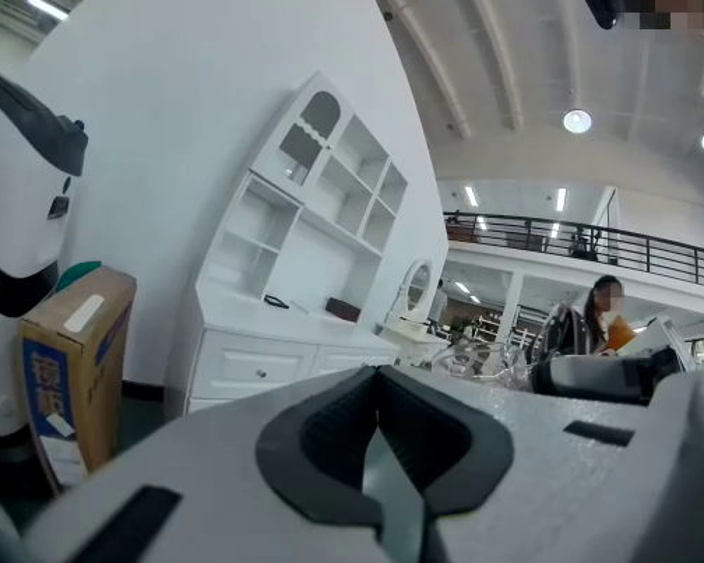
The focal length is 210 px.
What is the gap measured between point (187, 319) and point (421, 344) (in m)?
1.801

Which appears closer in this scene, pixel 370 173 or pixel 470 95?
pixel 370 173

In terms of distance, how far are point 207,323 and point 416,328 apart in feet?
7.249

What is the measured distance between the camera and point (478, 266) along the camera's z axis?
398.2cm

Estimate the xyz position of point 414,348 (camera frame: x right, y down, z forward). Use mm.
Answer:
(556, 618, 1833)

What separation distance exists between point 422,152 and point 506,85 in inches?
156.23

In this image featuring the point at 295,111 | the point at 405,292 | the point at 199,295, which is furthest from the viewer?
the point at 405,292

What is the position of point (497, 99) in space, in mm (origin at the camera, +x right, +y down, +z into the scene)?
(3371, -4264, 3238)

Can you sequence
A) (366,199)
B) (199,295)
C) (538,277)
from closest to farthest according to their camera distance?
(199,295) → (366,199) → (538,277)

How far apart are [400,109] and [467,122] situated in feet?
14.943

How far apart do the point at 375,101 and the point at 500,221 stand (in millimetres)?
4324

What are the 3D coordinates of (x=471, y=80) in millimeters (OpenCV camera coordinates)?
(2612, -4530, 3093)

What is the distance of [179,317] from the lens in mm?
907

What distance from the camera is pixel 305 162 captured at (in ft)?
3.015

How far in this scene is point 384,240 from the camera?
1480 millimetres

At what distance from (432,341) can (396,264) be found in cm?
90.0

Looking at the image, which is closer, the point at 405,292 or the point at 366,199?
the point at 366,199

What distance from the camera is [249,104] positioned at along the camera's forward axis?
859 millimetres

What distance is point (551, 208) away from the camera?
11.988 feet

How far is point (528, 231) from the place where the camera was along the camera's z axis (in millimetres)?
3503

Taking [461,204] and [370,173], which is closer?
[370,173]

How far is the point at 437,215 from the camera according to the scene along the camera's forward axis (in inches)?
96.91

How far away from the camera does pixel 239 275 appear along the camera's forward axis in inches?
42.91
